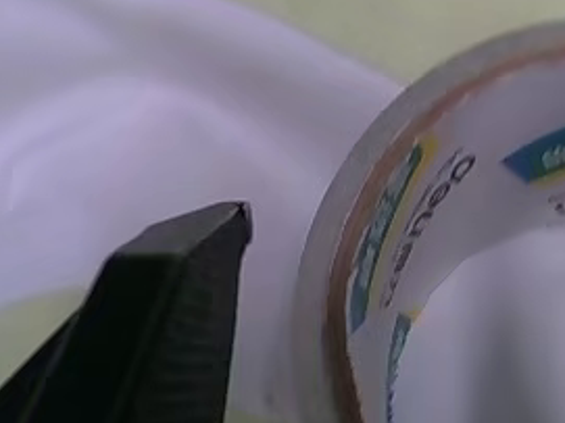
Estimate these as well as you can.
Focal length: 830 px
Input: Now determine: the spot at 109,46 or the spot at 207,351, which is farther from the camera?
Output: The spot at 109,46.
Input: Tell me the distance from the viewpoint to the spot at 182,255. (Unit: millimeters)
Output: 80 millimetres.
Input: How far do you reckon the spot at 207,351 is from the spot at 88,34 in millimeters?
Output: 71 millimetres.
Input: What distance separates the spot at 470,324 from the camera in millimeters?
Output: 128 millimetres.
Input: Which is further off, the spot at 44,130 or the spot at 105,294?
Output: The spot at 44,130.
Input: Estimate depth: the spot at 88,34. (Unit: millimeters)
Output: 139 millimetres.
